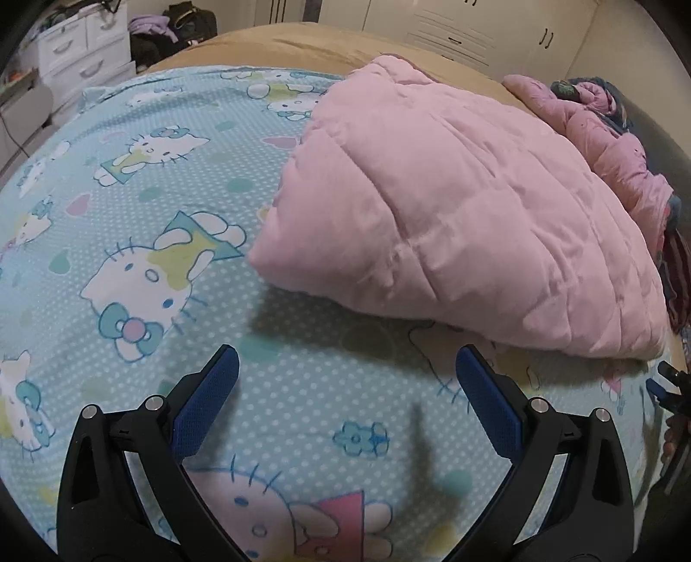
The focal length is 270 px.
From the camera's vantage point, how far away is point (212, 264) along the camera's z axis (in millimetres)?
148

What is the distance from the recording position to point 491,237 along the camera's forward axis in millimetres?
108

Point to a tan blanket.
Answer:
[281,43]

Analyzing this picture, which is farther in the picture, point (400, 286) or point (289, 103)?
point (289, 103)

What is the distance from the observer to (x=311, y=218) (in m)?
0.11

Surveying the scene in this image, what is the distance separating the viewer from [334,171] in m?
0.11

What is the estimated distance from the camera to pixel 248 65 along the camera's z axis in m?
0.36

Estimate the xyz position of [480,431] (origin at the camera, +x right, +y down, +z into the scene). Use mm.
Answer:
(84, 97, 129)

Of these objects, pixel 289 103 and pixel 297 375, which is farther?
pixel 289 103

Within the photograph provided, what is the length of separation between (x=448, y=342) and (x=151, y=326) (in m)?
0.18

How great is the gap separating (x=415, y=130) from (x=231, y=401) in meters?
0.16

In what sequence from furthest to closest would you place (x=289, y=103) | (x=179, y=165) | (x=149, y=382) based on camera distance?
(x=289, y=103) → (x=179, y=165) → (x=149, y=382)

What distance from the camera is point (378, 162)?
108mm

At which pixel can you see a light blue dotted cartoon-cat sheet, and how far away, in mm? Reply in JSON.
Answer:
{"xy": [151, 215], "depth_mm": 157}

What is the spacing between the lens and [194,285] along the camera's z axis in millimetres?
138

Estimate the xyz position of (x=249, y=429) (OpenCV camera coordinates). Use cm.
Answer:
(-4.6, 7.4, 10.7)

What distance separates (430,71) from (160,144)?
31.53 inches

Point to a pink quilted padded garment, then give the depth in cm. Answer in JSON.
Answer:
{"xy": [454, 215], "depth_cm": 11.0}

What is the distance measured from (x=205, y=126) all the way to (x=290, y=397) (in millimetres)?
281

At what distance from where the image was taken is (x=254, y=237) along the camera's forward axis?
16.6 cm
